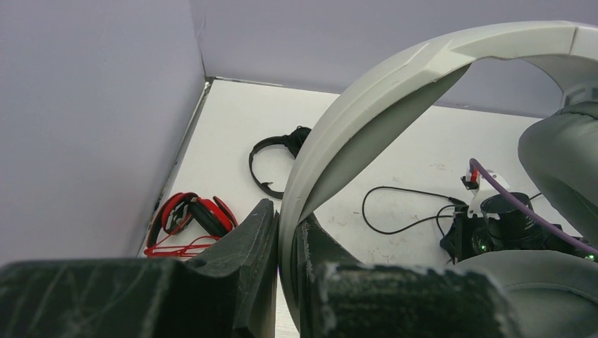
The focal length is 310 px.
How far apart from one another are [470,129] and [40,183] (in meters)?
0.870

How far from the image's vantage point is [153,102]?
0.590 metres

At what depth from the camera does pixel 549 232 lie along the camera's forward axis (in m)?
0.376

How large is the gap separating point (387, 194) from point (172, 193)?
1.505 feet

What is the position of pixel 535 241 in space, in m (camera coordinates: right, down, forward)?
(0.299, 0.087, 0.379)

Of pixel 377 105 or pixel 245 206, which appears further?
pixel 245 206

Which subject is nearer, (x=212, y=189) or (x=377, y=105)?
(x=377, y=105)

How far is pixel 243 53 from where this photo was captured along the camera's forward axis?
30.31 inches

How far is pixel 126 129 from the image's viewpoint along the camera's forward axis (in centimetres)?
51.6

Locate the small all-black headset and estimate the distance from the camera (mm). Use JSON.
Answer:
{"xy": [279, 152], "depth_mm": 710}

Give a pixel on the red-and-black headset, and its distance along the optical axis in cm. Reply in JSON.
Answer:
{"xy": [190, 215], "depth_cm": 56.5}

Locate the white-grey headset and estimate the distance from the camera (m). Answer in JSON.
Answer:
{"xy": [395, 77], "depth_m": 0.091}

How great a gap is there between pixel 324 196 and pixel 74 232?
45.9 centimetres

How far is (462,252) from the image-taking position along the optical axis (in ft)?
1.627

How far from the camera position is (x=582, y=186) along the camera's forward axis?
0.105 m

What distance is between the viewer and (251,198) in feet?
2.103

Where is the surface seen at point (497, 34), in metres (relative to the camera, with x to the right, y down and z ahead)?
(0.059, -0.041, 0.089)

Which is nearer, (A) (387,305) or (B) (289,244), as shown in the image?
(A) (387,305)

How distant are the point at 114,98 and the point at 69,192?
0.526 feet

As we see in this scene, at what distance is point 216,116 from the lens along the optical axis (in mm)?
762
